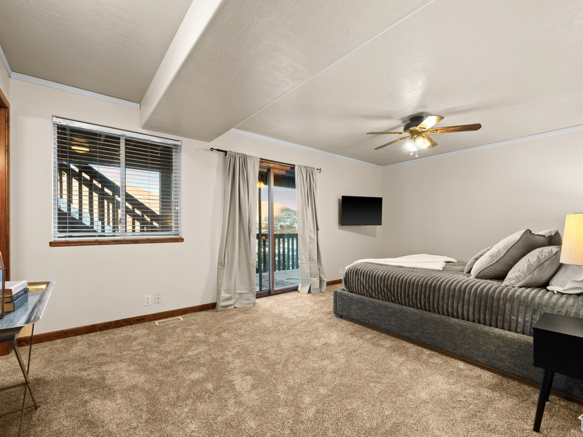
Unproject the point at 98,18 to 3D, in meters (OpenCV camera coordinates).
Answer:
(-1.32, -1.37, 1.91)

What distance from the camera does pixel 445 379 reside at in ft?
7.10

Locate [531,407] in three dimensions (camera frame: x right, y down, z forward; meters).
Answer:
(1.47, 1.16, 1.84)

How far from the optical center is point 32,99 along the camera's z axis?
266 cm

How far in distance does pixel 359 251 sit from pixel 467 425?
438 cm

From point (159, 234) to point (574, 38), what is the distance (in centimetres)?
419

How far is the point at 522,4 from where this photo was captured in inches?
72.9

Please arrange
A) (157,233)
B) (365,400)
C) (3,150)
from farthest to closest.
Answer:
(157,233)
(3,150)
(365,400)

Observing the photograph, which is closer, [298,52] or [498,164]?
[298,52]

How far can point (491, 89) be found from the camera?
9.77ft

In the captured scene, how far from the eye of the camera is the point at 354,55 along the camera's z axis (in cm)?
238

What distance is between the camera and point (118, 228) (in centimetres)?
317

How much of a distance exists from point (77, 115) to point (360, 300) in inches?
141

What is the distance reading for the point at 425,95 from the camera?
3067 millimetres

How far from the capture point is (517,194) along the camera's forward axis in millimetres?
4621

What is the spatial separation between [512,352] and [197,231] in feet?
11.0

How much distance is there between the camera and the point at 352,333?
3.04 meters

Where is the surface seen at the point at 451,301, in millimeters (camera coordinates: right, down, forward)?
(1364, 708, 2532)

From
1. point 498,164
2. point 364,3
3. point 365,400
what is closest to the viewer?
point 364,3

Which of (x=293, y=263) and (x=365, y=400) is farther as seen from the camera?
(x=293, y=263)

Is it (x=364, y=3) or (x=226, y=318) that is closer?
(x=364, y=3)

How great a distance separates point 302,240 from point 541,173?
3.66m

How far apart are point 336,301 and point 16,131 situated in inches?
147
